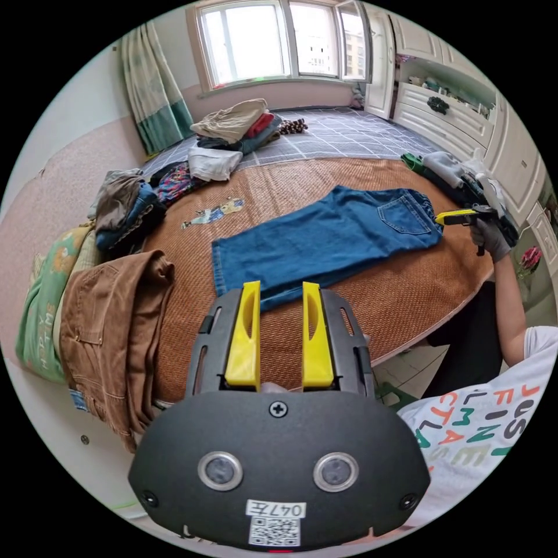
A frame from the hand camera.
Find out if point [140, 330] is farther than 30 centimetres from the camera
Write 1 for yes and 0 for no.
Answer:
1
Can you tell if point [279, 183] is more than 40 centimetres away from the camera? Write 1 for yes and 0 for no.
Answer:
1
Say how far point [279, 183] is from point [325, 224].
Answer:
39.6 centimetres
